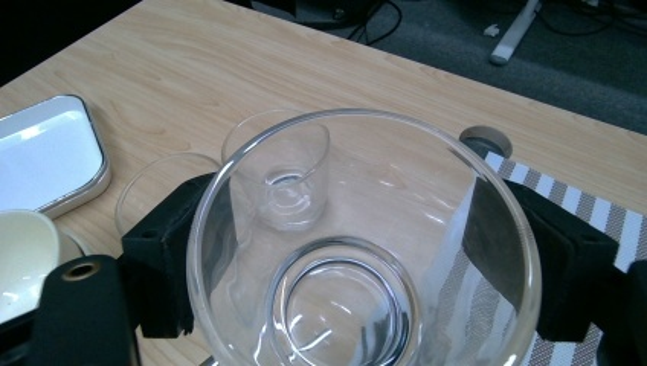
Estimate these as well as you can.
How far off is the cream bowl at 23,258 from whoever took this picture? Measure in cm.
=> 22.5 cm
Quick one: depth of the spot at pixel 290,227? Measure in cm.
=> 13.5 cm
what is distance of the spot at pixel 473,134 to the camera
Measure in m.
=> 0.330 m
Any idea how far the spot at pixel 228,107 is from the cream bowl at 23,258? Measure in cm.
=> 22.5 cm
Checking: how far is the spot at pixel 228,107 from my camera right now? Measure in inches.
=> 14.8 in
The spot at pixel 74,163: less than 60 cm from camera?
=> Yes
